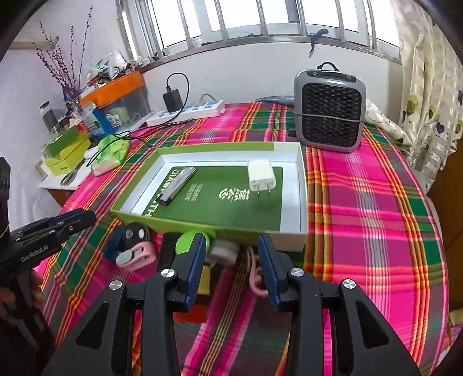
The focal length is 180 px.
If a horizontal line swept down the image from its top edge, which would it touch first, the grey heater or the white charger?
the grey heater
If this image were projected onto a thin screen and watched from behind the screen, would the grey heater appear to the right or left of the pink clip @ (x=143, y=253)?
left
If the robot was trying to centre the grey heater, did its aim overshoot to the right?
no
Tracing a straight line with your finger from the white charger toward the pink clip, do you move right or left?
left
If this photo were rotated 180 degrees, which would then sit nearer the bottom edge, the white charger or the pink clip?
the white charger
